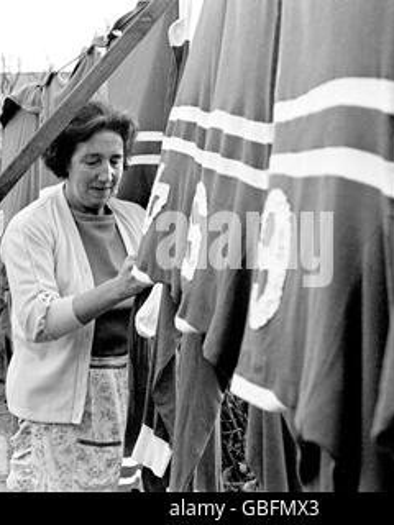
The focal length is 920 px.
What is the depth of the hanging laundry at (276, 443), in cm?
145.6
